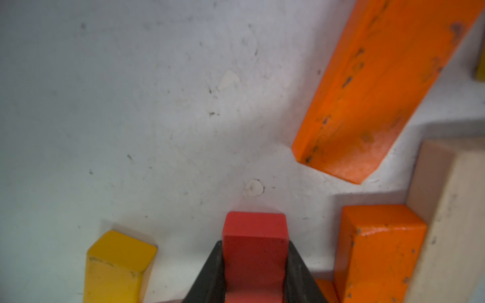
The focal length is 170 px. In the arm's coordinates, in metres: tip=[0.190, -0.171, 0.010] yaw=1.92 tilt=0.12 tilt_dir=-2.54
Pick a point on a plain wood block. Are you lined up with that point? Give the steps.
Plain wood block: pixel (447, 190)
Spot straight below the gripper: (251, 248)
Offset right in the picture ~ 0.075 m
Offset up in the picture ~ 0.045 m
Picture right, in the arm's axes = (cos(yaw), sin(yaw)) = (cos(1.92), sin(1.92)) = (-0.342, 0.940)
Picture up, in the arm's axes = (-sin(yaw), cos(yaw)) = (-0.940, -0.342)
Move = offset right * picture right + offset up * picture up = 0.075 * (-0.342, 0.940) + 0.045 * (-0.940, -0.342) = (-0.068, 0.055) m
Target = tip + move = (0.190, -0.171) + (-0.068, 0.055) = (0.122, -0.116) m
Distance to move = sqrt((-0.068)**2 + 0.055**2) = 0.087 m
Lined up (within 0.02 m)? 0.087 >= 0.02, so no
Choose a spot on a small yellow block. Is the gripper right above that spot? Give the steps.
Small yellow block: pixel (120, 257)
Spot straight below the gripper: (251, 248)
Offset right in the picture ~ -0.067 m
Offset up in the picture ~ 0.002 m
Picture right, in the arm's axes = (cos(yaw), sin(yaw)) = (cos(1.92), sin(1.92)) = (-0.342, 0.940)
Picture up, in the arm's axes = (-sin(yaw), cos(yaw)) = (-0.940, -0.342)
Move = offset right * picture right + offset up * picture up = -0.067 * (-0.342, 0.940) + 0.002 * (-0.940, -0.342) = (0.021, -0.064) m
Target = tip + move = (0.190, -0.171) + (0.021, -0.064) = (0.211, -0.235) m
Distance to move = sqrt(0.021**2 + (-0.064)**2) = 0.067 m
Lined up (within 0.02 m)? 0.067 >= 0.02, so no
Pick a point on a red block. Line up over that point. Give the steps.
Red block: pixel (255, 232)
Spot straight below the gripper: (251, 248)
Offset right in the picture ~ 0.002 m
Offset up in the picture ~ 0.023 m
Picture right, in the arm's axes = (cos(yaw), sin(yaw)) = (cos(1.92), sin(1.92)) = (-0.342, 0.940)
Picture up, in the arm's axes = (-sin(yaw), cos(yaw)) = (-0.940, -0.342)
Move = offset right * picture right + offset up * picture up = 0.002 * (-0.342, 0.940) + 0.023 * (-0.940, -0.342) = (-0.022, -0.006) m
Target = tip + move = (0.190, -0.171) + (-0.022, -0.006) = (0.168, -0.177) m
Distance to move = sqrt((-0.022)**2 + (-0.006)**2) = 0.023 m
Lined up before moving (within 0.02 m)? 0.023 >= 0.02, so no
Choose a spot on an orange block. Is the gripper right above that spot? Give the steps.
Orange block: pixel (381, 237)
Spot straight below the gripper: (251, 248)
Offset right in the picture ~ 0.056 m
Offset up in the picture ~ 0.023 m
Picture right, in the arm's axes = (cos(yaw), sin(yaw)) = (cos(1.92), sin(1.92)) = (-0.342, 0.940)
Picture up, in the arm's axes = (-sin(yaw), cos(yaw)) = (-0.940, -0.342)
Move = offset right * picture right + offset up * picture up = 0.056 * (-0.342, 0.940) + 0.023 * (-0.940, -0.342) = (-0.041, 0.045) m
Target = tip + move = (0.190, -0.171) + (-0.041, 0.045) = (0.149, -0.126) m
Distance to move = sqrt((-0.041)**2 + 0.045**2) = 0.061 m
Lined up (within 0.02 m)? 0.061 >= 0.02, so no
